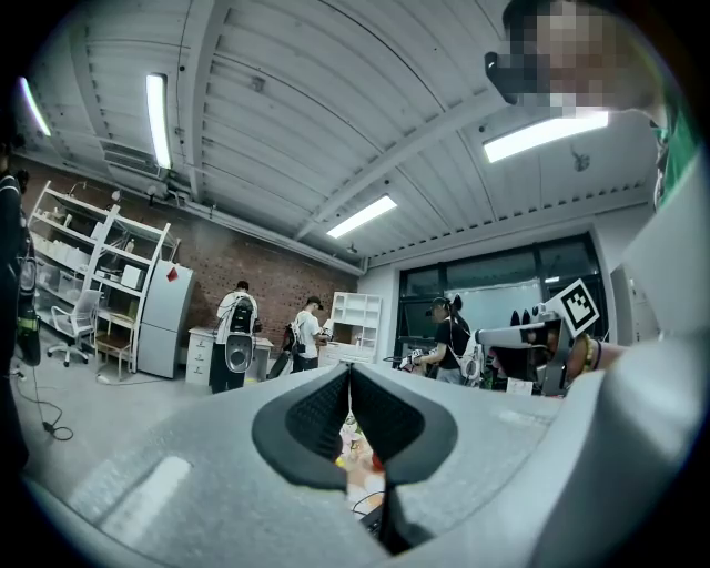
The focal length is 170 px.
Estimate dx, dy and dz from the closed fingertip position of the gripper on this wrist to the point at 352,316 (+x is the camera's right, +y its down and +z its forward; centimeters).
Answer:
(2.6, 71.4, 332.7)

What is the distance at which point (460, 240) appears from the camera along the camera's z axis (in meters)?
2.511

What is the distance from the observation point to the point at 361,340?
331.4 cm

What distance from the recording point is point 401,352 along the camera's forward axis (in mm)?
3335

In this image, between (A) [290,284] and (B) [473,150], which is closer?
(B) [473,150]

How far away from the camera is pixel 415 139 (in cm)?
115.1

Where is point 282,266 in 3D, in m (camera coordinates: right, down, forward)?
(-1.366, -0.266, 3.209)

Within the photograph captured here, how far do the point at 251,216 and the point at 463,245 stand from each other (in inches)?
155.20

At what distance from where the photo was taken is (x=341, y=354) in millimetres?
2975

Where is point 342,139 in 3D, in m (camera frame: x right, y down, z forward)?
(-0.084, -1.429, 1.399)

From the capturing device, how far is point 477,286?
255.8 cm

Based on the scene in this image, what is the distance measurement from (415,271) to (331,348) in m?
2.446

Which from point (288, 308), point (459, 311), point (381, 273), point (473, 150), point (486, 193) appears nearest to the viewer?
point (473, 150)

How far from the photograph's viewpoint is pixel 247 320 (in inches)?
72.52

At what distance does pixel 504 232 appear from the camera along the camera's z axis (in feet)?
6.434

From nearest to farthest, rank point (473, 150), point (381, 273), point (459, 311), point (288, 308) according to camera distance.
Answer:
point (473, 150)
point (459, 311)
point (288, 308)
point (381, 273)

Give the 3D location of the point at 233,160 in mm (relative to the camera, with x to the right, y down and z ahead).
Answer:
(-1517, -1557, 1626)

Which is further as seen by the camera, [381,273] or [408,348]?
[381,273]

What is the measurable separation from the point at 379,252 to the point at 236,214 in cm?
314.6

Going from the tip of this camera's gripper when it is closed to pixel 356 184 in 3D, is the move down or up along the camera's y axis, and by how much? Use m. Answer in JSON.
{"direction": "up", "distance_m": 1.145}

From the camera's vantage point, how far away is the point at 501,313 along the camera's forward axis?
2163mm

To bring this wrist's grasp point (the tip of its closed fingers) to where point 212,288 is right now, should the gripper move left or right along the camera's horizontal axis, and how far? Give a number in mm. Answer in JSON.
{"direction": "left", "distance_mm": 2329}

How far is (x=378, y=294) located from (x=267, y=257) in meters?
2.464

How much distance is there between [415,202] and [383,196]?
2.394ft

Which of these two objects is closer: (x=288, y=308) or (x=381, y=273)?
(x=288, y=308)

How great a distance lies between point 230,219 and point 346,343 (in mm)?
3465

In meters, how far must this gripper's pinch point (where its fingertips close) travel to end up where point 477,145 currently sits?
2.133
